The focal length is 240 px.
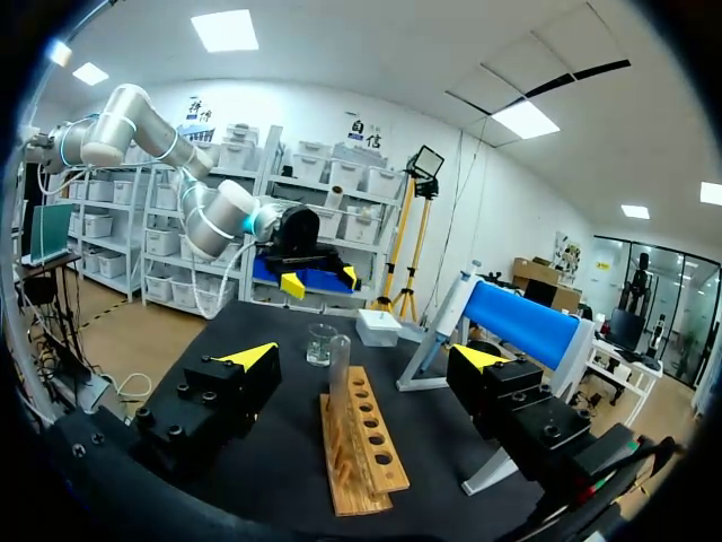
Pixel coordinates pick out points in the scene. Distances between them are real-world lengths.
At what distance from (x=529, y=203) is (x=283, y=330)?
148.70 inches

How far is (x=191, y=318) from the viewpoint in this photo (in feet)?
5.698

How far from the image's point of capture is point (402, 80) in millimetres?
1803

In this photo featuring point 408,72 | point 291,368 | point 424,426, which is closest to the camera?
point 424,426

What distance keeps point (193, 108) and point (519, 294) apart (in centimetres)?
411.7

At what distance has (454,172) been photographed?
2.585 metres

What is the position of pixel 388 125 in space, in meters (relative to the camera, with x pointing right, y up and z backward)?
(0.255, 1.547, -2.324)

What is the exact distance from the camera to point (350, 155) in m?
2.292

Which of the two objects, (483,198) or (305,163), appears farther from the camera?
(483,198)

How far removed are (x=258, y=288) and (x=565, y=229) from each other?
16.335 ft

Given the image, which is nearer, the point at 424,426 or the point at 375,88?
the point at 424,426

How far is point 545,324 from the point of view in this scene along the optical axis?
23.9 centimetres

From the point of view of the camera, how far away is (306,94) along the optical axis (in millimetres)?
2056

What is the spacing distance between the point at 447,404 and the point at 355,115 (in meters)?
2.649

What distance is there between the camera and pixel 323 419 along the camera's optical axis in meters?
0.323

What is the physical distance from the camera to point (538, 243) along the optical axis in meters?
3.108

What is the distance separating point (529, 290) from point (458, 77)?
2082 millimetres

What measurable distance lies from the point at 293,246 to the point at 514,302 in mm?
374

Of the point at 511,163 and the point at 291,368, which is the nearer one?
the point at 291,368

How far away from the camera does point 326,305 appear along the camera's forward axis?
226.6cm

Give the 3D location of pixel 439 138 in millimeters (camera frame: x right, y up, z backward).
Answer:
(884, 1519, -2474)

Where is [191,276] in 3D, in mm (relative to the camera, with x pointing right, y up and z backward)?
(-1704, -109, -1868)

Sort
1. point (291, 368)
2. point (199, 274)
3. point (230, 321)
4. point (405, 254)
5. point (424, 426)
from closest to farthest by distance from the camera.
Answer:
point (424, 426)
point (291, 368)
point (230, 321)
point (199, 274)
point (405, 254)
